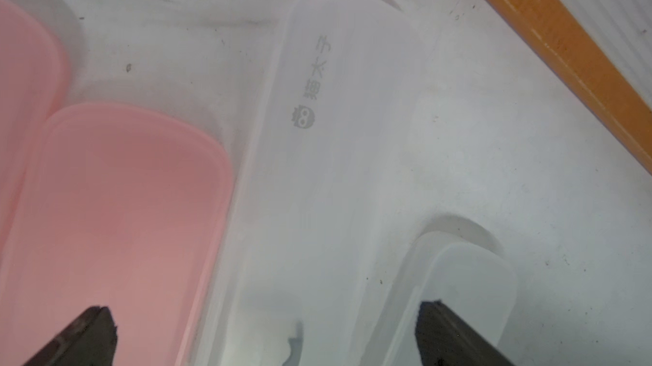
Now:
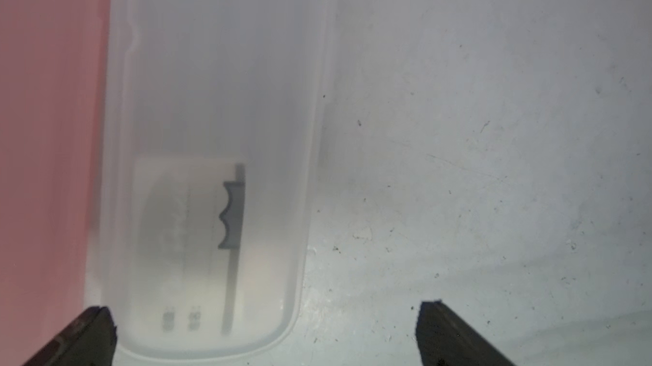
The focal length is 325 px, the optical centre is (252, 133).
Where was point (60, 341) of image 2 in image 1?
on the gripper
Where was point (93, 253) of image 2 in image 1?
out of view
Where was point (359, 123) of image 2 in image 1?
[392, 298]
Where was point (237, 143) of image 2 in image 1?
[305, 311]
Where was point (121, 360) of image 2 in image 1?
out of view
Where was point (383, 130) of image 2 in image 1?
[408, 304]
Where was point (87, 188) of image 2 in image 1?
[198, 346]
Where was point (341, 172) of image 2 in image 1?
[373, 334]
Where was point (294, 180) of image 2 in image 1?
[340, 339]
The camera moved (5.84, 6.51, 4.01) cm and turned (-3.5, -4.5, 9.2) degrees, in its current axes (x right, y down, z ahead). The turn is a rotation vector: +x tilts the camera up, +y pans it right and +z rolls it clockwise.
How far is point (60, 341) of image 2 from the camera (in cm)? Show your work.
In image 1: it moves with the camera, so can't triangulate
Depth ~ 7.4 cm
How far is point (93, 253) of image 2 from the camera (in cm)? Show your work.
In image 1: out of view, so can't triangulate
Depth ~ 12.0 cm
